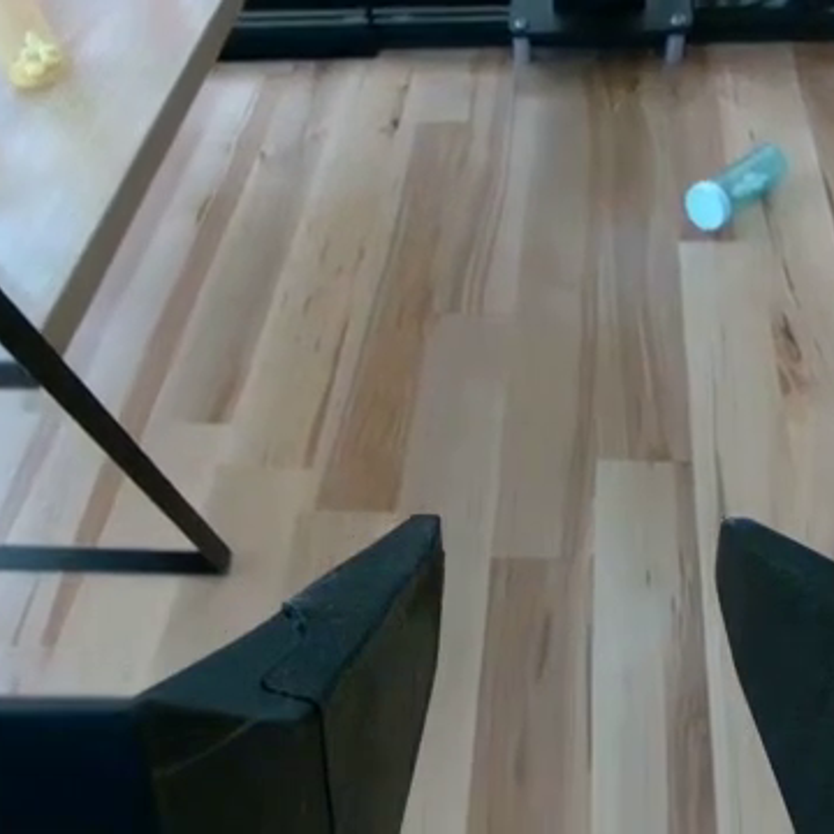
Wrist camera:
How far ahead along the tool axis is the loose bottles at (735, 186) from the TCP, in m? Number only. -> 0.333
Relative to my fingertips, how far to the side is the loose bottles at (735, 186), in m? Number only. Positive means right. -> 0.103
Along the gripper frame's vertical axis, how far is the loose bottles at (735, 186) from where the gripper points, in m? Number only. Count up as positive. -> 0.037
